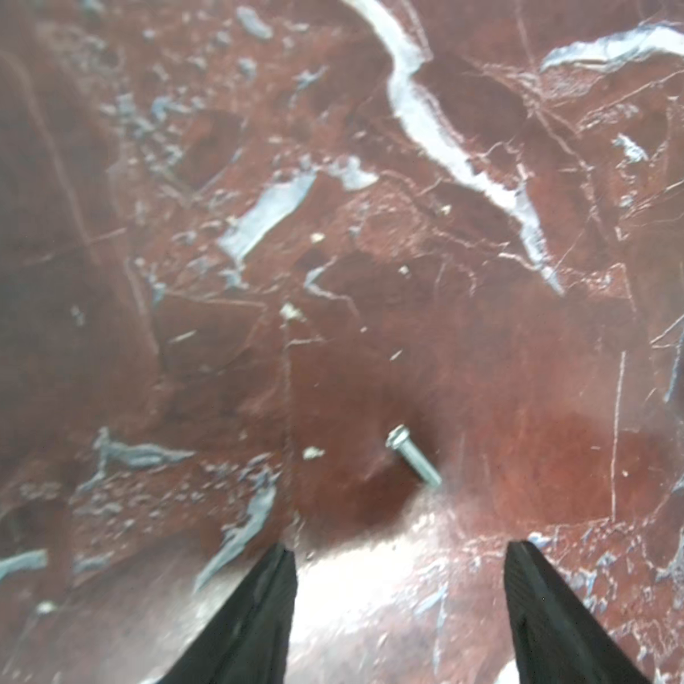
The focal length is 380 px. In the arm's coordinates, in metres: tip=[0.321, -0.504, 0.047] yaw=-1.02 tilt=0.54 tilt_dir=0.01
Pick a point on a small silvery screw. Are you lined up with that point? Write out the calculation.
Small silvery screw: at (398, 440)
Where the gripper would land: (373, 510)
Offset right in the picture ~ 0.007 m
Offset up in the picture ~ 0.023 m
Picture right, in the arm's axes = (cos(yaw), sin(yaw)) = (cos(-1.02), sin(-1.02)) = (0.523, -0.852)
Picture up, in the arm's axes = (-sin(yaw), cos(yaw)) = (0.852, 0.523)
Move = offset right * picture right + offset up * picture up = 0.007 * (0.523, -0.852) + 0.023 * (0.852, 0.523) = (0.023, 0.006) m
Target = tip + move = (0.321, -0.504) + (0.023, 0.006) = (0.344, -0.498) m
Length of the move = sqrt(0.023**2 + 0.006**2) = 0.024 m
Lined up (within 0.02 m)? 0.024 >= 0.02, so no
